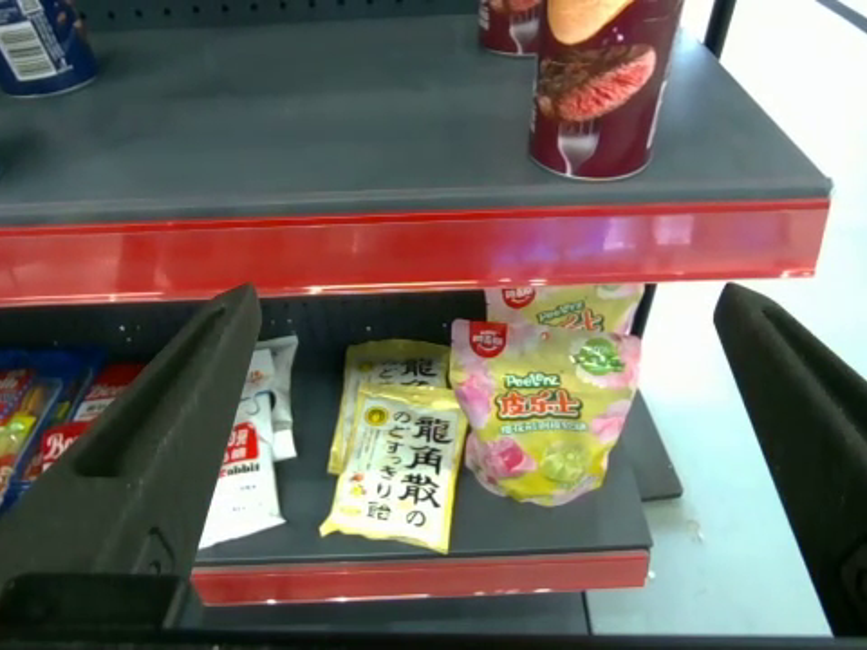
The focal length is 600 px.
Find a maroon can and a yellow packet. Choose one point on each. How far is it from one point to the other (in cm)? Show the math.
Maroon can: at (607, 37), depth ≈ 24.5 cm
Yellow packet: at (394, 497), depth ≈ 61.6 cm
Difference across the image ≈ 31.8 cm
Depth difference = 61.6 - 24.5 = 37.1 cm
Distance = sqrt(difference across the image^2 + depth difference^2) = sqrt(31.8^2 + 37.1^2) = 48.9 cm
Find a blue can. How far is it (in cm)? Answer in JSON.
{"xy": [29, 35], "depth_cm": 37.9}
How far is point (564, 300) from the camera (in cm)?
54.9
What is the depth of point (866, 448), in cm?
8.4
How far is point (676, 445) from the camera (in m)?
1.219
